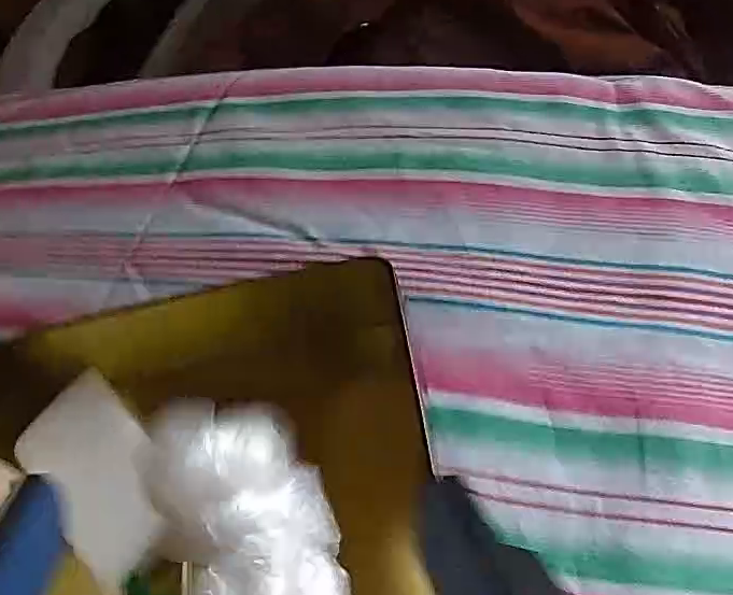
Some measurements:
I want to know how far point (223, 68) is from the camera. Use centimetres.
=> Maybe 63.5 cm.
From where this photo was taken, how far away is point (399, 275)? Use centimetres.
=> Maybe 30.3 cm.
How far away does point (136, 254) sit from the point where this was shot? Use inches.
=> It's about 13.9 in away.
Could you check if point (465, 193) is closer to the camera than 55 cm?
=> Yes
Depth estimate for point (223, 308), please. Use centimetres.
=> 27.0 cm, roughly.
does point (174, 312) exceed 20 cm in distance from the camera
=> Yes
